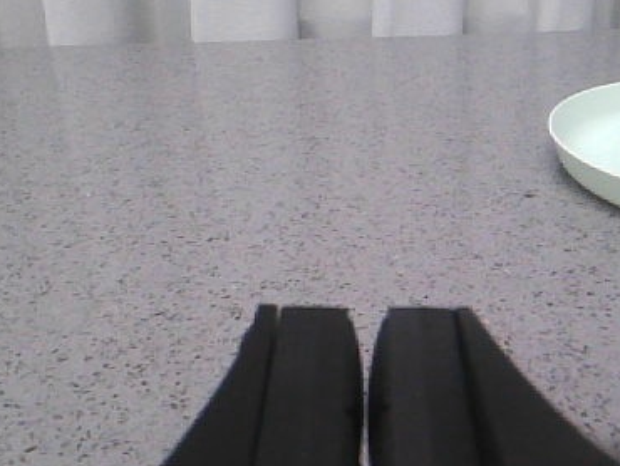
Check whether the distance from the camera to the surface at column 255, row 163 is below 100 cm. Answer in JSON. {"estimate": true}
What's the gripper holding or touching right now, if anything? Nothing that I can see
Compare the depth of the surface at column 337, row 44 and the surface at column 399, row 168. Which is farther? Answer in JSON. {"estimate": "surface at column 337, row 44"}
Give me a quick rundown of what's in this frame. A grey speckled surface fills most of the view, with white panels along the far edge. A pale green or whitish dish is cut off at the right side. Two dark gripper fingers reach in from the bottom.
What's the distance from my viewpoint to the plate seen at column 604, row 144? (in centimetres) Answer in JSON. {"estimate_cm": 42.6}
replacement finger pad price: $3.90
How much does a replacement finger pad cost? A replacement finger pad costs $3.90.
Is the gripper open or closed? It's nearly closed, with just a narrow gap between the fingers.
